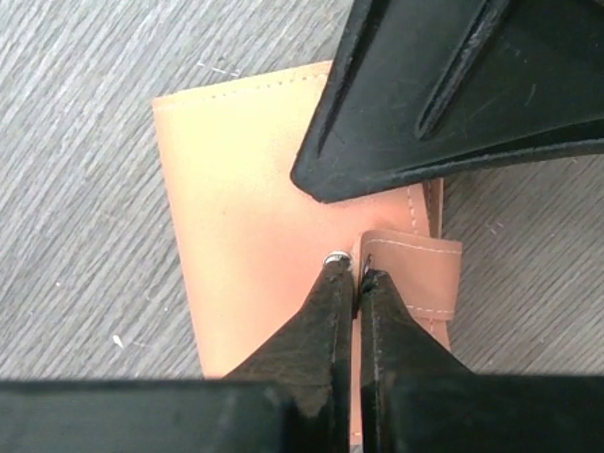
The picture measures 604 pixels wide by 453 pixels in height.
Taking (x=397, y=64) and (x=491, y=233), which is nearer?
(x=397, y=64)

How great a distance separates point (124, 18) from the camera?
17.2 cm

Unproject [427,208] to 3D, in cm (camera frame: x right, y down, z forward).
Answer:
(3.4, -0.5, 15.4)

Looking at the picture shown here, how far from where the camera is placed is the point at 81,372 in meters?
0.206

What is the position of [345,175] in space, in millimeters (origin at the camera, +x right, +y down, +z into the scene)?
(11, -12, 139)

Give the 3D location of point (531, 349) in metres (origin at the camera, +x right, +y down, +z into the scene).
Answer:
(0.075, 0.040, 0.184)

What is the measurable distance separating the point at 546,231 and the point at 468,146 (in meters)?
0.066

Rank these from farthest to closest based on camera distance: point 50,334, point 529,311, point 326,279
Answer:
point 50,334
point 529,311
point 326,279

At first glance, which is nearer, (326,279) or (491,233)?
(326,279)

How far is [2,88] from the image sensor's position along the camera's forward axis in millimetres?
183

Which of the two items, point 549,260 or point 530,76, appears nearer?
point 530,76

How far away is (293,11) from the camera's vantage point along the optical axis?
166 mm

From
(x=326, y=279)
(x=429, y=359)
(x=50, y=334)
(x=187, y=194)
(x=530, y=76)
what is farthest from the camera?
(x=50, y=334)

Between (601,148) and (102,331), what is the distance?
16.2 cm

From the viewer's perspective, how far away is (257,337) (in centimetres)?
16.8

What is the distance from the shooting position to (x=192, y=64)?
0.173 m

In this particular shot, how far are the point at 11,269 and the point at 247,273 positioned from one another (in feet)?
0.283

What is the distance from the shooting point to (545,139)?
0.374ft

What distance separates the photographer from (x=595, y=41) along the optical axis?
4.01 inches

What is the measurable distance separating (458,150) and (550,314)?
0.084m

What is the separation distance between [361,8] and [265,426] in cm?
8.9

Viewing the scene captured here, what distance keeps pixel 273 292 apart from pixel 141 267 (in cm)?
5.3

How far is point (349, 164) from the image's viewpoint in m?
0.137
